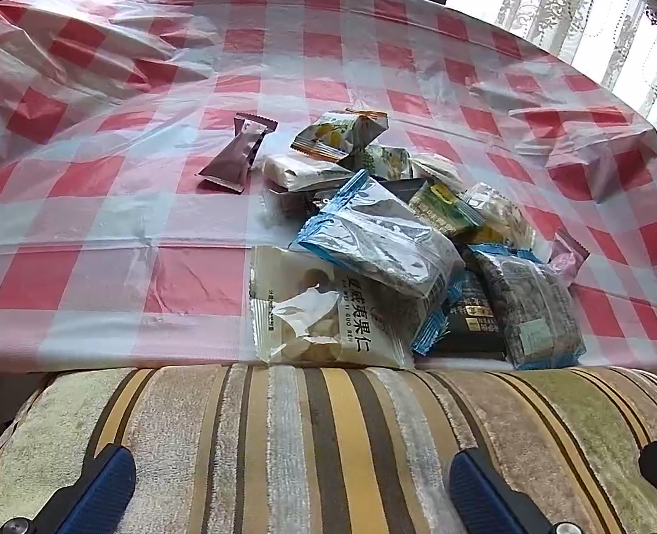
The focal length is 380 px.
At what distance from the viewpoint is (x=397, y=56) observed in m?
0.518

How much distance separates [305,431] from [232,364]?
6.5 cm

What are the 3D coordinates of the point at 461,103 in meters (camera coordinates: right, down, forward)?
(0.199, -0.250, 0.508)

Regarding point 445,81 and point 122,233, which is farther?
point 445,81

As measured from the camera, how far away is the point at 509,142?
0.486 m

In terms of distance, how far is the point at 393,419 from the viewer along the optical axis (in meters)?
0.124

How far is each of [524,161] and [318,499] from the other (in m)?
0.510

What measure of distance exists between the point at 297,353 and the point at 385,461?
0.070 meters

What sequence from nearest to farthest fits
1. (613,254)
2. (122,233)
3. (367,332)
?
(367,332) < (122,233) < (613,254)

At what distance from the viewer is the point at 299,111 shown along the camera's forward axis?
1.322 feet

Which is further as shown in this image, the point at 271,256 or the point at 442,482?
the point at 271,256

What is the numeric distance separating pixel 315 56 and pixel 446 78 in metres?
0.200

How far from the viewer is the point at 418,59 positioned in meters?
0.525

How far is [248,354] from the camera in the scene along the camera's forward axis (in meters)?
0.183

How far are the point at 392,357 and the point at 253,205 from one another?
0.503 ft

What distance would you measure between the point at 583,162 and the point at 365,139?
1.211 ft

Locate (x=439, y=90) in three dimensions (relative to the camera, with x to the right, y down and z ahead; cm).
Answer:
(16.8, -26.9, 51.0)

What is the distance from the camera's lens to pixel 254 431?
11.4cm

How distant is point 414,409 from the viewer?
0.129m

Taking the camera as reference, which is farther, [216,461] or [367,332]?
[367,332]

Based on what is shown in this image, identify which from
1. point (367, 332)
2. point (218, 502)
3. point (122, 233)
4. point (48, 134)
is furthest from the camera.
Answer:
point (48, 134)

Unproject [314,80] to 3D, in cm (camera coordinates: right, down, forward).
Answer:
(-1.2, -25.3, 46.9)

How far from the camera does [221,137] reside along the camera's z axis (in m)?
0.335
